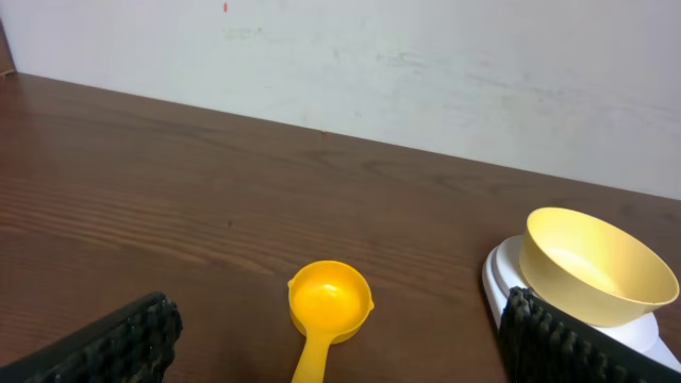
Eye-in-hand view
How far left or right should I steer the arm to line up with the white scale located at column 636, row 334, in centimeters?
right 25

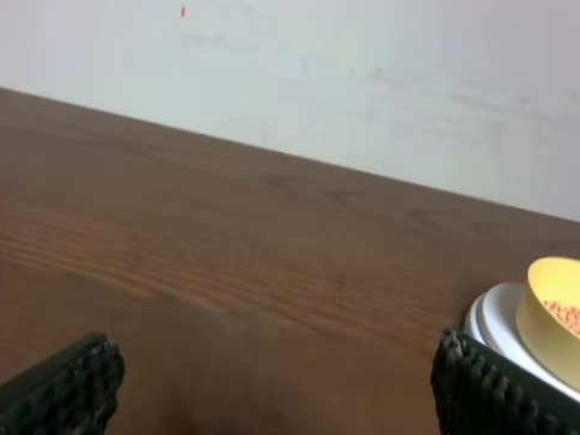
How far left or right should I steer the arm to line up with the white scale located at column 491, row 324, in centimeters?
right 17

